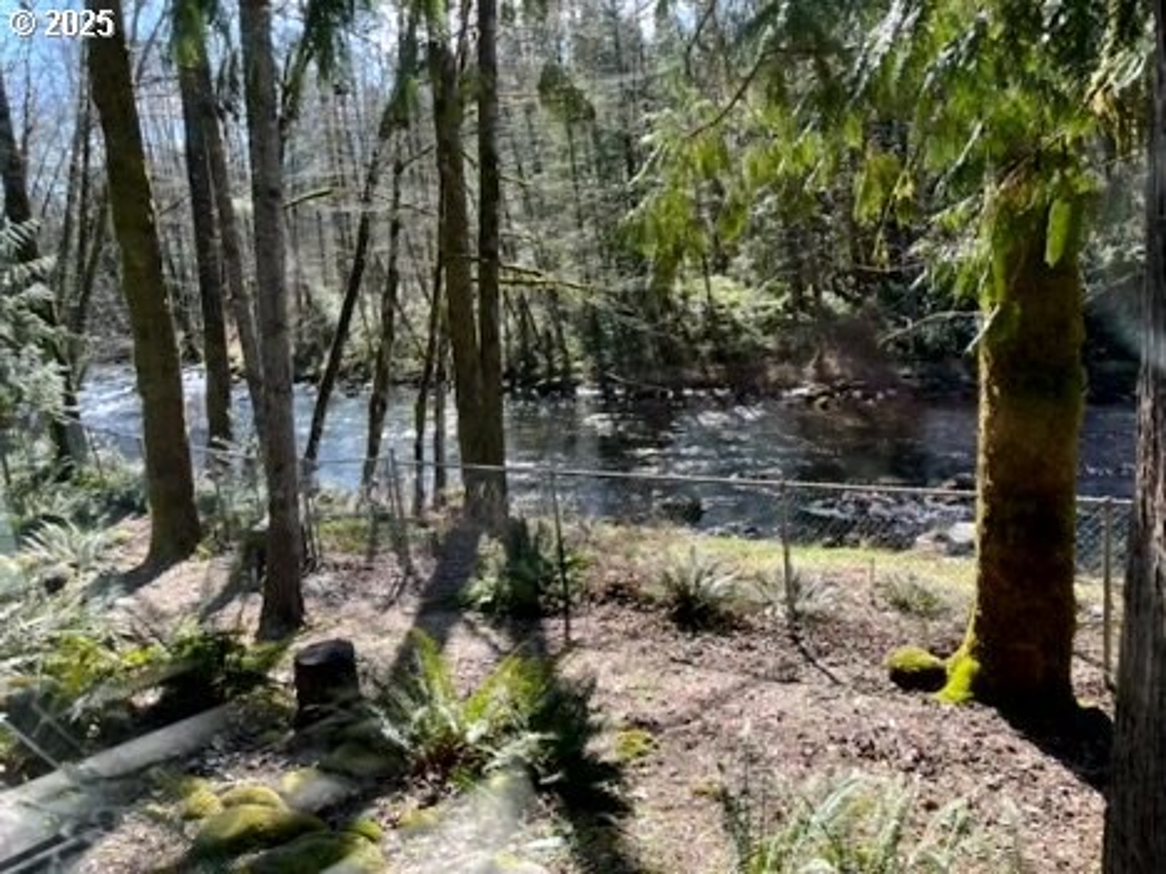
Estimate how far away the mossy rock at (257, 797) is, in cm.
407.8
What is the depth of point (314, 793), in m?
4.332
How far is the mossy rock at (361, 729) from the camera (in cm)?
474.2
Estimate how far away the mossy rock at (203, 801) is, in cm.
409.8
